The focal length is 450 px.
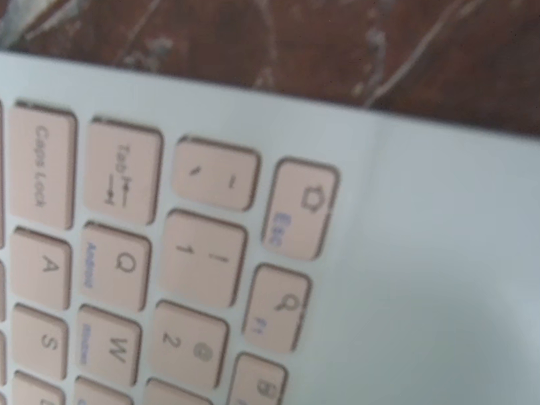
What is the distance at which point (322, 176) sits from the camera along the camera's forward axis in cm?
7.3

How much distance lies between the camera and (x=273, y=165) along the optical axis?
0.07m

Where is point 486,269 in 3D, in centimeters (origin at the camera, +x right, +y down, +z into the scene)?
(3.0, 1.0, 7.3)

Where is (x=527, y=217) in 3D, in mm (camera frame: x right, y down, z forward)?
(34, 3, 71)

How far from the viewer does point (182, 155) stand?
75 mm

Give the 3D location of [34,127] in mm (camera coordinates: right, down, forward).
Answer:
(-44, -13, 78)

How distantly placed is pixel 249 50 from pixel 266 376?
0.05m

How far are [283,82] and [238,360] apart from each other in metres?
0.04

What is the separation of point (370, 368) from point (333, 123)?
38 millimetres

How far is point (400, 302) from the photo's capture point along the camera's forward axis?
0.07 meters

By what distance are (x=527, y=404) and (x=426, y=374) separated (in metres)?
0.01

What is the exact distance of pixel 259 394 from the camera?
0.08 meters

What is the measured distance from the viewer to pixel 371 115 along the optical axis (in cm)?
7.1

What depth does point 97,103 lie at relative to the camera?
7.6cm

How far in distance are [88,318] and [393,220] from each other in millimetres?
58

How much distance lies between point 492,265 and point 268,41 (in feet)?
0.15

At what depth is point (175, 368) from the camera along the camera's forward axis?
0.271 feet

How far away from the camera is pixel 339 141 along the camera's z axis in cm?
7.2
